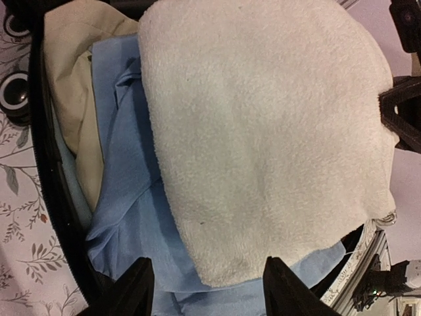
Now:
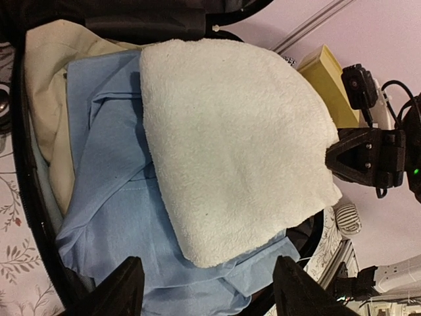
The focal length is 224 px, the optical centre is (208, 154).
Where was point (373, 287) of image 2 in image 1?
[405, 283]
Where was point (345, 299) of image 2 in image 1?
[376, 293]
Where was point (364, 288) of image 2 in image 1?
[396, 285]
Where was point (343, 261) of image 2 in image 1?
[376, 252]
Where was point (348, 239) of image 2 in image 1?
[382, 230]
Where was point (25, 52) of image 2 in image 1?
[44, 36]
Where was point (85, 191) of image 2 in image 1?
[117, 187]
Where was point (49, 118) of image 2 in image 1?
[74, 105]
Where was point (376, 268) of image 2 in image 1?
[408, 263]
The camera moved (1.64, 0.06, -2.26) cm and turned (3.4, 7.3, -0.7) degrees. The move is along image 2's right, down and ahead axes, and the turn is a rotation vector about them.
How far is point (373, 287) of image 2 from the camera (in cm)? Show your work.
Match in image 1: (405, 283)
Lens distortion: too large to triangulate
Estimated depth ≈ 39.2 cm
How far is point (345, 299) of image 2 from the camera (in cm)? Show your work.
Match in image 1: (376, 293)
Lens distortion: too large to triangulate
Estimated depth ≈ 47.4 cm
